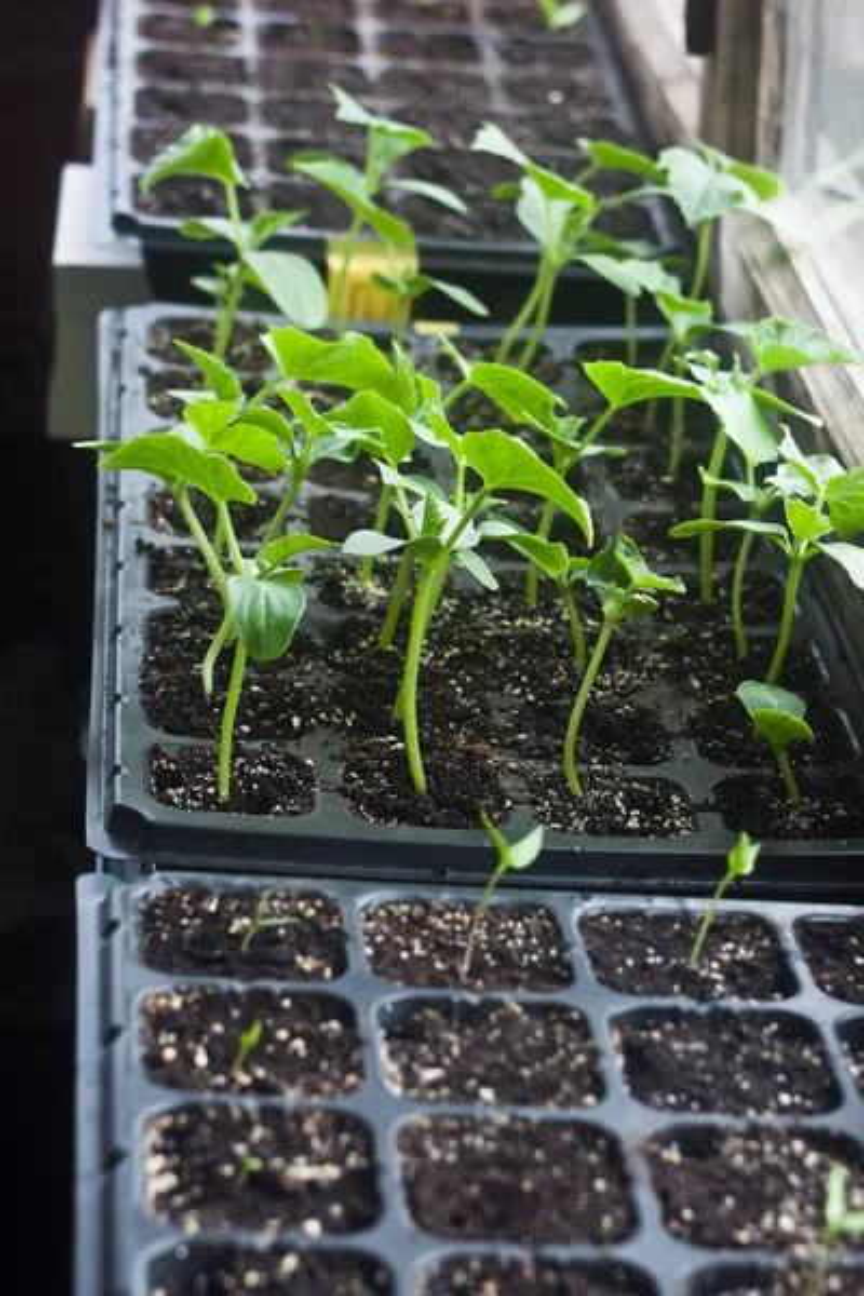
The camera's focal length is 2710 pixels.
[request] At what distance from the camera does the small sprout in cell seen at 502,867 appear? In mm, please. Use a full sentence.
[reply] Seen from the camera, the small sprout in cell seen at 502,867 lies at a depth of 617 mm.
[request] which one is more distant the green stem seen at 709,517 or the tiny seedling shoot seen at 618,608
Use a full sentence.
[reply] Of the green stem seen at 709,517 and the tiny seedling shoot seen at 618,608, the one with the larger depth is the green stem.
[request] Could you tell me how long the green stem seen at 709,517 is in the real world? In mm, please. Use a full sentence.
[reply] The estimated length of the green stem seen at 709,517 is 52 mm.
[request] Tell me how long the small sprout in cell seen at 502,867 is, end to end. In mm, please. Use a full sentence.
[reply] In real life, the small sprout in cell seen at 502,867 is about 38 mm long.
